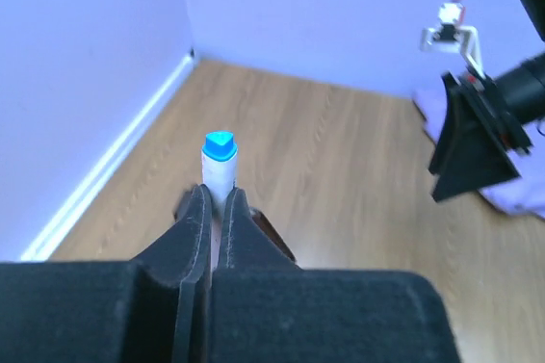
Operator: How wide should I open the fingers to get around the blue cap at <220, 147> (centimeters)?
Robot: 1.2 centimeters
